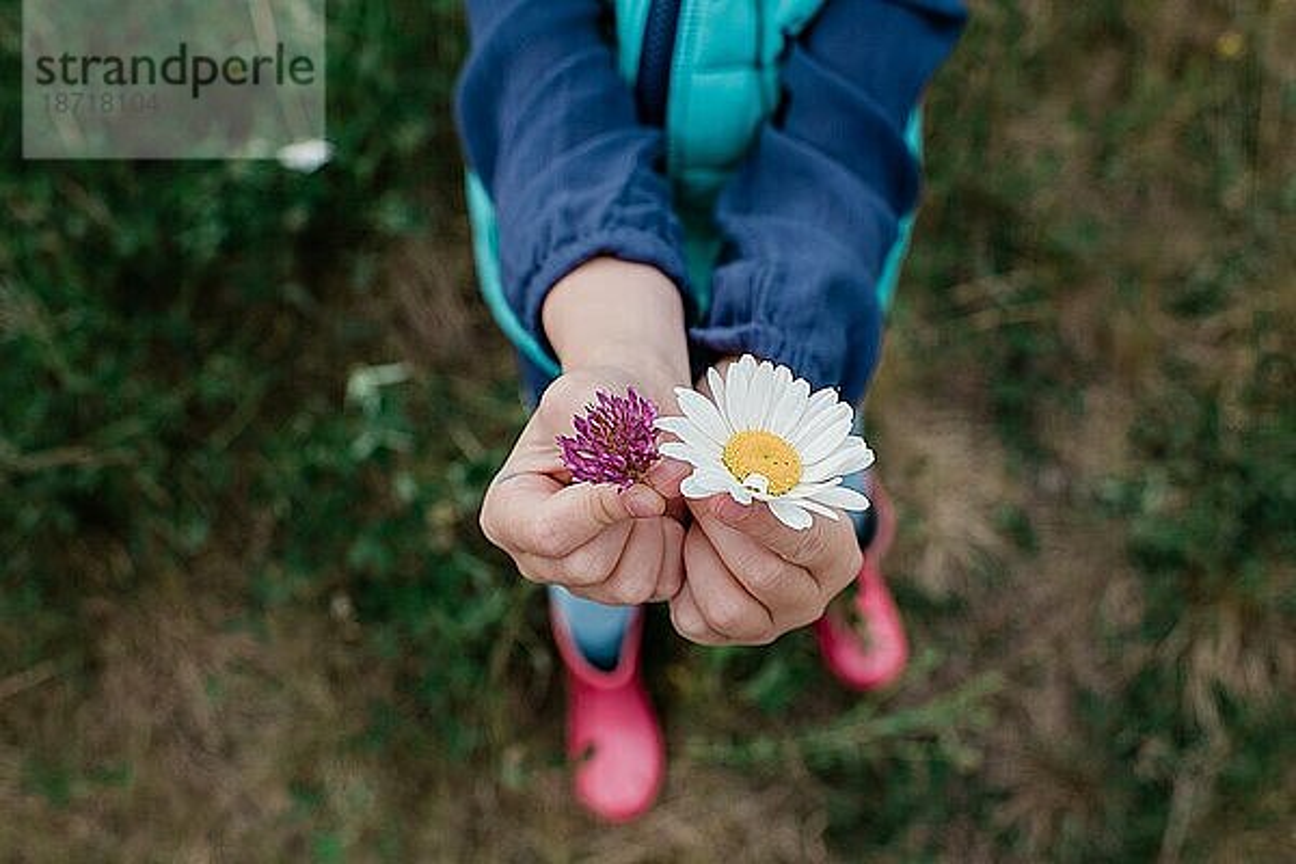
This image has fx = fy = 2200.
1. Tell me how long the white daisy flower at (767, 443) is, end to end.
2.4 inches
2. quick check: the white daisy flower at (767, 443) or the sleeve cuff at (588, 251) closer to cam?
the white daisy flower
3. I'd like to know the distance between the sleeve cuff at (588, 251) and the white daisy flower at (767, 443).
7.0 inches
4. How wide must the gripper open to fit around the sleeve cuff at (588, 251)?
2.3 inches
